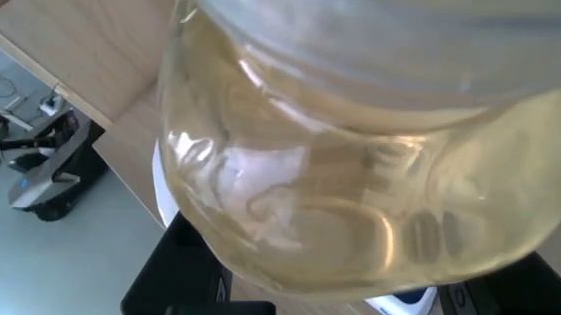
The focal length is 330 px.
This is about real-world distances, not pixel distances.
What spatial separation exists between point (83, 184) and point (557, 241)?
5.544ft

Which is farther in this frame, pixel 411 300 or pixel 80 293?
pixel 80 293

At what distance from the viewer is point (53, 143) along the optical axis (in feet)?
4.906

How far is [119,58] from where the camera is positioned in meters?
0.657

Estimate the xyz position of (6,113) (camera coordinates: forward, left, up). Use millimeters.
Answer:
(1900, 1539, 248)

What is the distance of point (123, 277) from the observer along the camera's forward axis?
128.4cm

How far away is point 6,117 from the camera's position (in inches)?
74.68

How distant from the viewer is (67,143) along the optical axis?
58.76 inches

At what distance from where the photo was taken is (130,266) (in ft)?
4.281

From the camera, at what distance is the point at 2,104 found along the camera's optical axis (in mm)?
1899

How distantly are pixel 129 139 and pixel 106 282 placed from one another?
94.0 centimetres

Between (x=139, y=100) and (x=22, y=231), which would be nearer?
(x=139, y=100)

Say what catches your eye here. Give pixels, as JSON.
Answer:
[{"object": "bottle", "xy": [365, 163]}]

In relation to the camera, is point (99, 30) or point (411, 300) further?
point (99, 30)

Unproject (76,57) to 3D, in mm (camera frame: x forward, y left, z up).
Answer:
(614, 372, 183)

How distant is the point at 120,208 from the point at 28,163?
0.435 m

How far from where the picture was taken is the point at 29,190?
1.388 metres

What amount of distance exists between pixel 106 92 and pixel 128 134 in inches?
4.38
